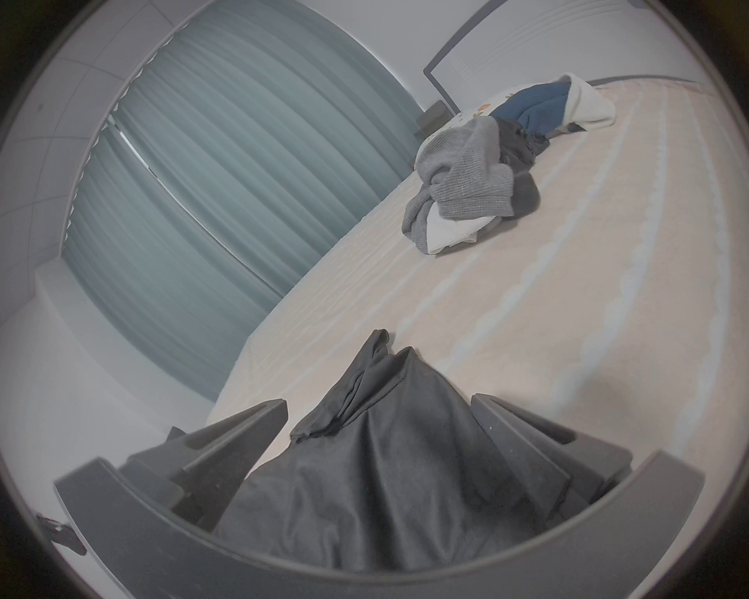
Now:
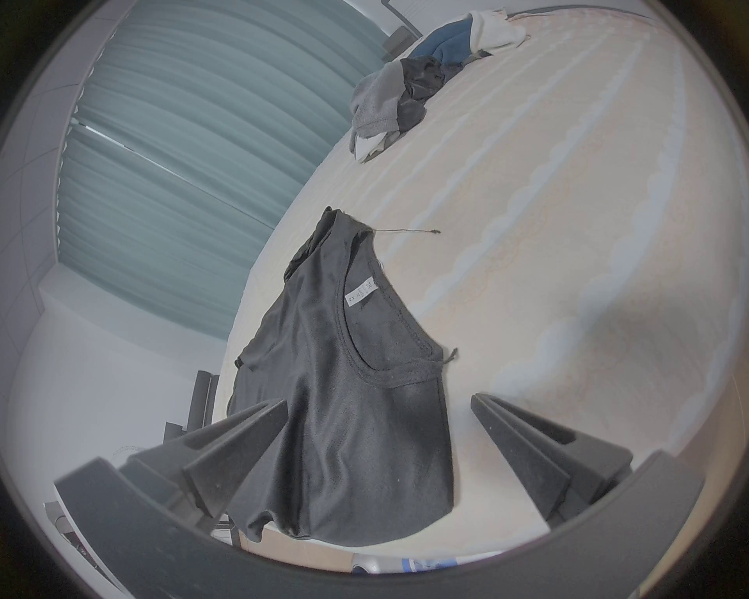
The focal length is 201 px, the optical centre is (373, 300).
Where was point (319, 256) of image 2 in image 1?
[370, 448]
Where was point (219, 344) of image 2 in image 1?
[205, 403]
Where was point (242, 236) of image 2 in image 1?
[248, 298]
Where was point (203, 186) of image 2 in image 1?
[217, 236]
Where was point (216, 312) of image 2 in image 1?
[206, 369]
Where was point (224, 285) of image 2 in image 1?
[219, 344]
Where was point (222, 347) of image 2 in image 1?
[208, 406]
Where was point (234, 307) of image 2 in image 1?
[226, 369]
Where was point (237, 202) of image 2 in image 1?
[249, 261]
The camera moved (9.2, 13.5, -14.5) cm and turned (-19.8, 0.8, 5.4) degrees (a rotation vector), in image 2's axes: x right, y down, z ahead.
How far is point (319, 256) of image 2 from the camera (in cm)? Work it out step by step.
In image 1: (370, 448)
Lens distortion: too large to triangulate
Depth by eye ≈ 31.6 cm
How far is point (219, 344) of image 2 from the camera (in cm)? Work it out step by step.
In image 1: (205, 403)
Lens distortion: too large to triangulate
Depth by eye ≈ 205.4 cm
